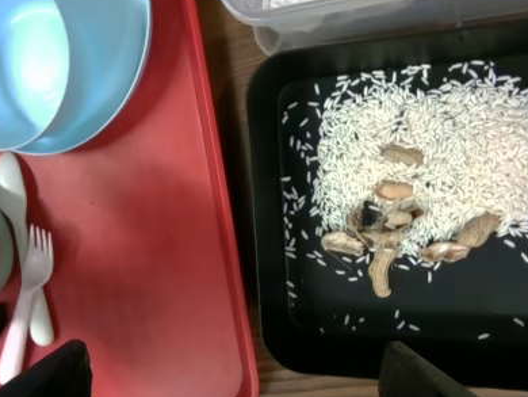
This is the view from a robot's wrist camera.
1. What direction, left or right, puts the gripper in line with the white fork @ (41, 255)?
left
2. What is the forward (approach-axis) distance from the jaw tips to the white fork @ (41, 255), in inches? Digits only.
8.7
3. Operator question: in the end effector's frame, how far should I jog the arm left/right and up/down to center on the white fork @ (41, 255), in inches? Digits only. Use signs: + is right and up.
(-6.0, -4.3)
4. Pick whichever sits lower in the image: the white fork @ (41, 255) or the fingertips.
the fingertips
